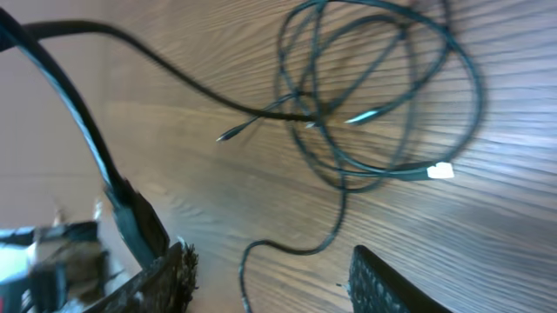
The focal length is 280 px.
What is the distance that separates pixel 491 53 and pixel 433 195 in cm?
10.9

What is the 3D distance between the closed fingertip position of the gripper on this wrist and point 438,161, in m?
0.180

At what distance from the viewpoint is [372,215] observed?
25.6 centimetres

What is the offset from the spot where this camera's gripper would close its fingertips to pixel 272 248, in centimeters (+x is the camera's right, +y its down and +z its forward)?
(-0.4, 7.9, 25.0)

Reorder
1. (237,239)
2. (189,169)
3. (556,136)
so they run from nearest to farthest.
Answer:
(556,136)
(237,239)
(189,169)

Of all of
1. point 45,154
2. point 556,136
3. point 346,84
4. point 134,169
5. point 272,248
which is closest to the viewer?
point 556,136

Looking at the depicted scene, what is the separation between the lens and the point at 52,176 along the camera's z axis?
0.790 meters

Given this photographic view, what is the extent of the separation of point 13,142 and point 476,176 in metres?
0.980

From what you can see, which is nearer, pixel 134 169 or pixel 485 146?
pixel 485 146

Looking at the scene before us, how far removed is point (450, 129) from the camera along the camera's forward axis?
0.700 feet

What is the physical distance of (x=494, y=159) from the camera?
194mm

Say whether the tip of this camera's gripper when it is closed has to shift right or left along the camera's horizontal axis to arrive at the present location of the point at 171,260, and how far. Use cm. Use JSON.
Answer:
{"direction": "left", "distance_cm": 2.9}

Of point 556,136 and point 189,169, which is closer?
point 556,136

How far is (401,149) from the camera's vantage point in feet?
0.783

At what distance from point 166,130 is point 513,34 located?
52.4 cm

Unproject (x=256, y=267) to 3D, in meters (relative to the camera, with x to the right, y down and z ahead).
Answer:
(-0.026, 0.145, 0.365)

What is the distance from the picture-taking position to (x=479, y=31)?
20.1cm

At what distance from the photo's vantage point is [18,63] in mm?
712

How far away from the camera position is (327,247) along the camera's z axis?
289 millimetres

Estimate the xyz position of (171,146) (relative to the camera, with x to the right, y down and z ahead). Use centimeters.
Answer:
(-19.8, -1.7, 53.7)

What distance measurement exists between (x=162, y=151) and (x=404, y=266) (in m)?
0.481

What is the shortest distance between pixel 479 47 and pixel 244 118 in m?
0.264

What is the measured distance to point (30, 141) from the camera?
748mm

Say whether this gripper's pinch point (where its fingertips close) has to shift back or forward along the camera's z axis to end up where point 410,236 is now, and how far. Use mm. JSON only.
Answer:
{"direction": "forward", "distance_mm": 138}

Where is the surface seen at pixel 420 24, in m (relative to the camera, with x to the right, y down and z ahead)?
(0.118, -0.107, 0.229)

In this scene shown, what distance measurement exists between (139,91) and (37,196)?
44.6 centimetres

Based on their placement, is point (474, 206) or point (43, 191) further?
point (43, 191)
